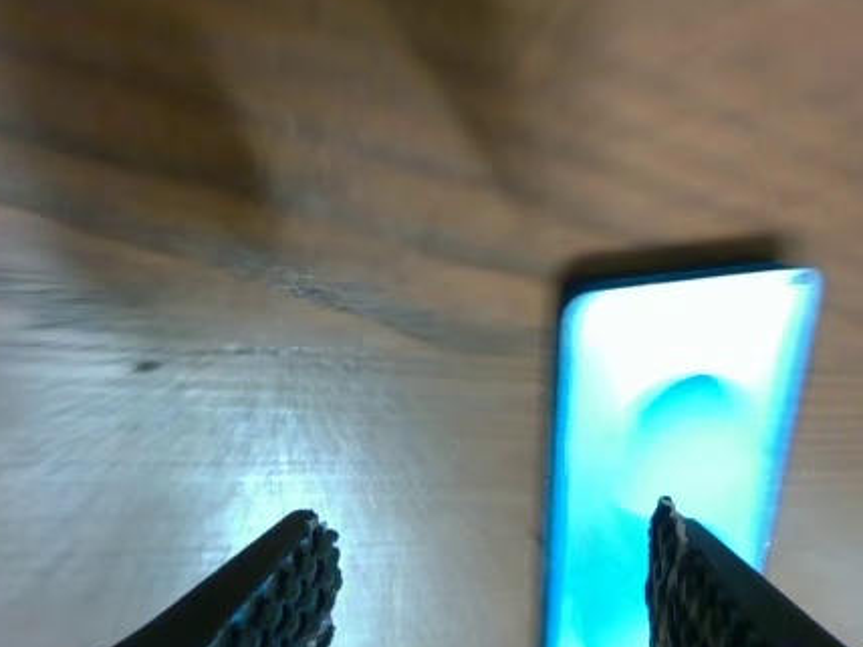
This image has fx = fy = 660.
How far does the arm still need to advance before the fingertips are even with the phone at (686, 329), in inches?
3.1 inches
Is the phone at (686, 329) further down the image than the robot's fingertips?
no
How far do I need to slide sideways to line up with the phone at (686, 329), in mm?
49 millimeters right
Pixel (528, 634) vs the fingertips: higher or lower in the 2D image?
lower
